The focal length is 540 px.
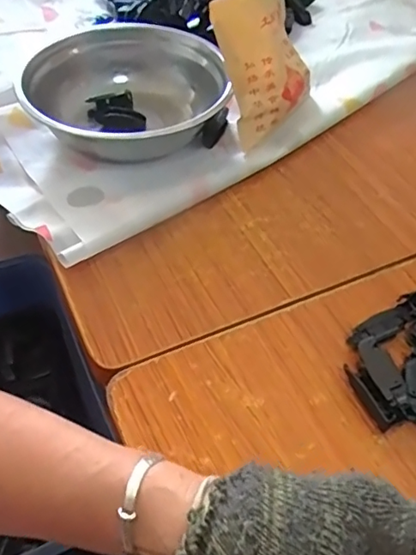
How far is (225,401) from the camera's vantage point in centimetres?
37.3

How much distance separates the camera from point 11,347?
0.829 metres

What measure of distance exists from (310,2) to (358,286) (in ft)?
1.643

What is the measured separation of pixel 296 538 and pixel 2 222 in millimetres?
1151

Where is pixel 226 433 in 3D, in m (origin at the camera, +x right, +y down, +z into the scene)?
(0.011, 0.102, 0.362)

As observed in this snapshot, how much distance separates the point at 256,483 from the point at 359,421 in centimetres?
13.9

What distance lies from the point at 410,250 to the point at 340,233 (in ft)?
0.192

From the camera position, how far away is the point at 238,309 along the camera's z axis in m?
0.421

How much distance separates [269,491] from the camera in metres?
0.256

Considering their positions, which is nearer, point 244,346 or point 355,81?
point 244,346

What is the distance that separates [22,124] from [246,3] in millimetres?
246

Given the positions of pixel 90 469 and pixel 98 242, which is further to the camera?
pixel 98 242

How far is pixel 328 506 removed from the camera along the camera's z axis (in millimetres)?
248

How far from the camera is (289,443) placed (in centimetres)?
36.1

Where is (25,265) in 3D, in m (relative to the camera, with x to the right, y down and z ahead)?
(-0.272, -0.018, 0.786)

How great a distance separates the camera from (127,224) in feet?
1.409

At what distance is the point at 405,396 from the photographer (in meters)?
0.365

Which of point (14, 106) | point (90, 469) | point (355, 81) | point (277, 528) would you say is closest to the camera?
point (277, 528)

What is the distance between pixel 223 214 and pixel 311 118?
16.6cm

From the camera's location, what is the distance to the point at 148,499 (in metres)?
0.267

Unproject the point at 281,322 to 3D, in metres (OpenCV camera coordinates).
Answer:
(0.056, 0.034, 0.416)

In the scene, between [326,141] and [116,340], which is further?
[326,141]

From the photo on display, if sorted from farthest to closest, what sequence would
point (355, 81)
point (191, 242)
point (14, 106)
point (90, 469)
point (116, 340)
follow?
point (355, 81)
point (14, 106)
point (191, 242)
point (116, 340)
point (90, 469)
